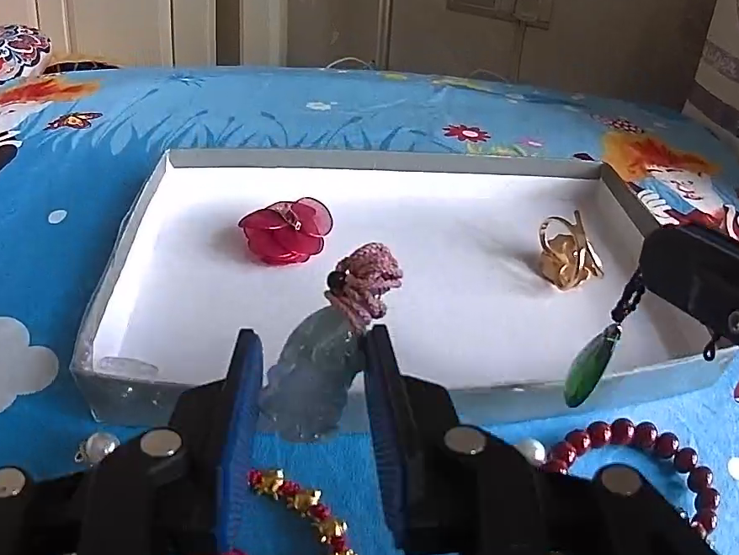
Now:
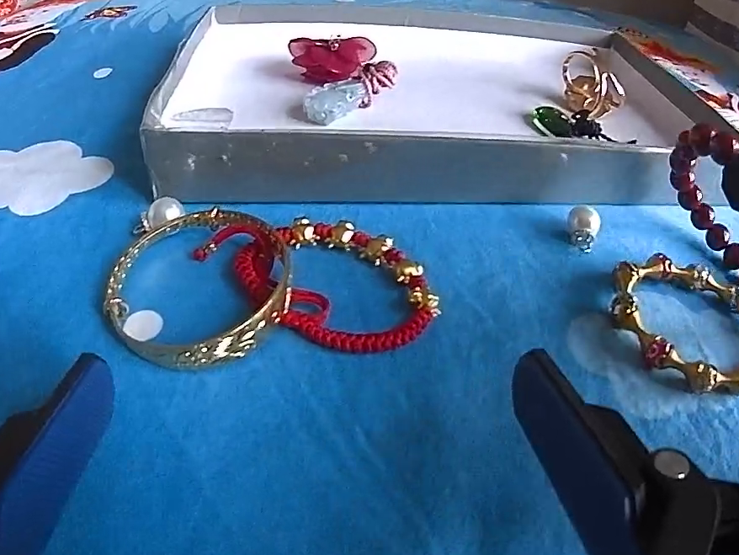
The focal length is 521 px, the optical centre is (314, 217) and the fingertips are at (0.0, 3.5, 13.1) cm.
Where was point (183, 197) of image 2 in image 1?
[123, 421]
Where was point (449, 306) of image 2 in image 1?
out of view
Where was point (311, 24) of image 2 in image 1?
[269, 171]
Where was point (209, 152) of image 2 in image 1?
[141, 390]
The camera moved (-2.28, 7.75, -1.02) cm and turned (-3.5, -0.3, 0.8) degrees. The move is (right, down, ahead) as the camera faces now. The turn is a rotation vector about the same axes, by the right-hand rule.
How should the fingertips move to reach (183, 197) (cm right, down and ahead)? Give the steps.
Match in image 1: (123, 421)
Lens distortion: too large to triangulate
Depth by eye ≈ 19.7 cm
Right of the camera ≈ -5.1 cm
Down from the camera ≈ -0.8 cm
Offset = (right, down, depth) - fingertips = (-5.1, -0.8, 19.7) - (0.0, 3.5, 13.1) = (-5.1, -4.3, 6.6) cm
Is that point where the fingertips would close? no
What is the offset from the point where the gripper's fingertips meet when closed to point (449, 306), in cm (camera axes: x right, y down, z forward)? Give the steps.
Match in image 1: out of view, so can't triangulate
Depth by eye ≈ 16.2 cm
Right of the camera ≈ 4.3 cm
Down from the camera ≈ 2.9 cm
Offset = (right, down, depth) - fingertips = (4.3, 2.9, 16.2) - (0.0, 3.5, 13.1) = (4.3, -0.6, 3.1) cm
Is that point where the fingertips would close? no
